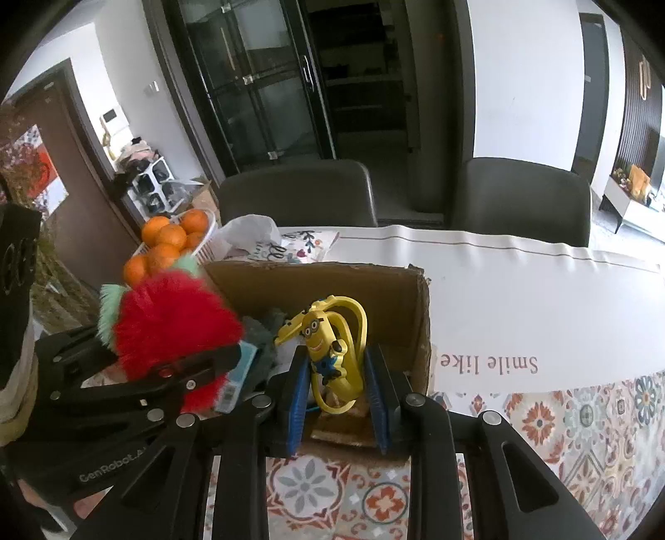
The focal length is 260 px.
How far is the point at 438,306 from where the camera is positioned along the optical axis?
343mm

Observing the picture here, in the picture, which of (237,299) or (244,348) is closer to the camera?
(244,348)

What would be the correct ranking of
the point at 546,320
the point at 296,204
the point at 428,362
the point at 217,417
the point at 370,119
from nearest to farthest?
1. the point at 217,417
2. the point at 428,362
3. the point at 546,320
4. the point at 296,204
5. the point at 370,119

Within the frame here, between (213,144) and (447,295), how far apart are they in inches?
64.19

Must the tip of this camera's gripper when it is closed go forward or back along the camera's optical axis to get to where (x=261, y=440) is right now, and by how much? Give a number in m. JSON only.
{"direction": "back", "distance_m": 0.064}

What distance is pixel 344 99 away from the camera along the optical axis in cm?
231.3

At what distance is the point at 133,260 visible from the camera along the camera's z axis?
379mm

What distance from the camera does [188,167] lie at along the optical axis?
4.491 feet

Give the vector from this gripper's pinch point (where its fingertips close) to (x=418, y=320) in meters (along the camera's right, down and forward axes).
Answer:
(0.068, -0.007, 0.079)

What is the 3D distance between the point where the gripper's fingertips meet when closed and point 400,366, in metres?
0.185

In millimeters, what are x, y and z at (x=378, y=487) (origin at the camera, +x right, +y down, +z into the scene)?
(46, 219, 212)

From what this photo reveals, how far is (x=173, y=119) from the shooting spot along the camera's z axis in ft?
3.540

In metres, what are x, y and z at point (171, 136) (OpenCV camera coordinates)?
(-1.058, -0.958, 1.181)

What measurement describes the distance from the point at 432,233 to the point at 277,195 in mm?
321

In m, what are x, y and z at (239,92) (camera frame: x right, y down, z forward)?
(-0.539, -1.072, 1.045)

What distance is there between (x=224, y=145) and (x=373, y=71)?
6.365ft

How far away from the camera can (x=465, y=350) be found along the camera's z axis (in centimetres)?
29.4

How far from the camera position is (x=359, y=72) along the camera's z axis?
206.5 cm

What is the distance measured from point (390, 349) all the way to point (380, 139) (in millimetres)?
2677

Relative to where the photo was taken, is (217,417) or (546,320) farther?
(546,320)

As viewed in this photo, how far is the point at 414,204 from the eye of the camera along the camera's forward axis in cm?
155.4

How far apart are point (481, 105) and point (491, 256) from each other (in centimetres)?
90.5

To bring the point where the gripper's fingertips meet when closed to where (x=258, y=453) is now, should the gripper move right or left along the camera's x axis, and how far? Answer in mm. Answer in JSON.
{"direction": "left", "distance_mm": 22}

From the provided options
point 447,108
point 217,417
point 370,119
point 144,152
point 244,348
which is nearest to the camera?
point 217,417

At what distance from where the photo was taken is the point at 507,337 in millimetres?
288

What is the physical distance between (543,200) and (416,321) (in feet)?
1.487
